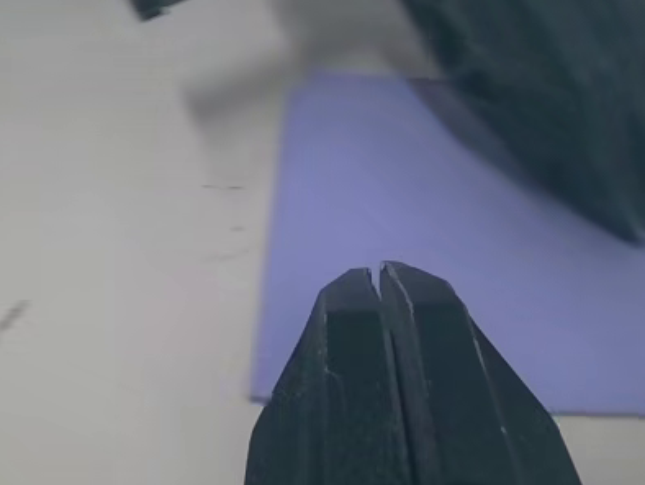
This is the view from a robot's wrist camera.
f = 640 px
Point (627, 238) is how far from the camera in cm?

11 centimeters

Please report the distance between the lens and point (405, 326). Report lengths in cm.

7 centimeters

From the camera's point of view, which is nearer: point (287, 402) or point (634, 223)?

Point (287, 402)

